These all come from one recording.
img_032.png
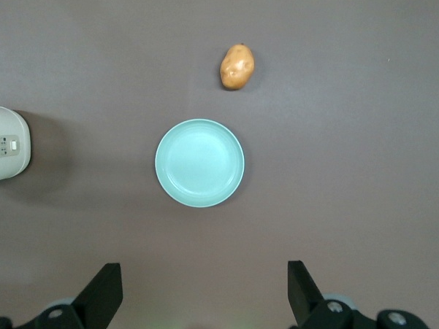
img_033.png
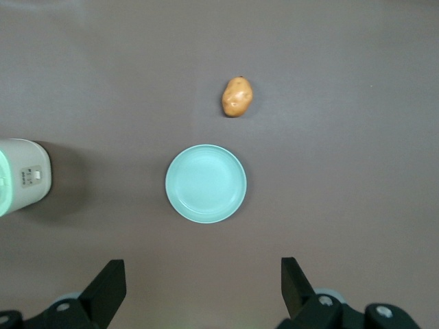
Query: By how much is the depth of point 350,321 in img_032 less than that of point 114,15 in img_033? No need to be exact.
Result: 54 centimetres
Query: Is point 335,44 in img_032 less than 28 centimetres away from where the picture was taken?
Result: no
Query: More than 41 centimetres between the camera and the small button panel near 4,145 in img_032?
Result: yes
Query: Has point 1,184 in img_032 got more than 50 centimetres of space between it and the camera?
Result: yes
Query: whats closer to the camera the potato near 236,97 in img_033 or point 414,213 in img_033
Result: the potato near 236,97 in img_033
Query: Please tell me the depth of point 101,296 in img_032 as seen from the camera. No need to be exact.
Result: 12 centimetres
